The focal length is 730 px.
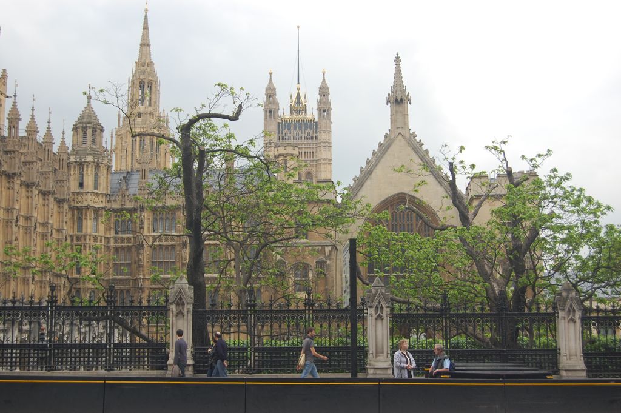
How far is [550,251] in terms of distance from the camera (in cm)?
2408

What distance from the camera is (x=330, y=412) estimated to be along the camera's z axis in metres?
11.9

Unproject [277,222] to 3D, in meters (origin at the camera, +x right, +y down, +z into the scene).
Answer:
(-1.22, 0.58, 26.95)

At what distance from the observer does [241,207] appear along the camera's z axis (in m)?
27.6

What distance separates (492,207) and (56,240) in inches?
1406

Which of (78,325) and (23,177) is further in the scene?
(23,177)

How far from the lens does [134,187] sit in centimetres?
7006

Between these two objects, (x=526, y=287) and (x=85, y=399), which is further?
(x=526, y=287)

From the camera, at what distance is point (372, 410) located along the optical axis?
1180 centimetres

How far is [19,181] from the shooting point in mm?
52438

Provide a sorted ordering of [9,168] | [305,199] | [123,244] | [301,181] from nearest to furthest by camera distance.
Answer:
1. [305,199]
2. [301,181]
3. [9,168]
4. [123,244]

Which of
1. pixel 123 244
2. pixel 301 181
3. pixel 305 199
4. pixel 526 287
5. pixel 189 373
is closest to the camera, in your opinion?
pixel 189 373

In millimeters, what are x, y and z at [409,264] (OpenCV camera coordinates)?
(3438, 1998, 25422)

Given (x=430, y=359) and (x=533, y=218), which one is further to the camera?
(x=533, y=218)

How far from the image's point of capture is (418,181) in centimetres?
4544

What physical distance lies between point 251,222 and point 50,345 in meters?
13.9

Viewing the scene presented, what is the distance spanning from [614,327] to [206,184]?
1573 cm

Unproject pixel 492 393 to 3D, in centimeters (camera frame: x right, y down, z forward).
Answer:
(292, 300, 1175)

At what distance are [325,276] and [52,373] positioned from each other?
70.4 ft

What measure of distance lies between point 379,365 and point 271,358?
2.68 m

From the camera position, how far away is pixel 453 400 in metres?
11.8

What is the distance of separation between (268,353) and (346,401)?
261 inches

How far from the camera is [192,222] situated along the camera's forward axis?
19281mm
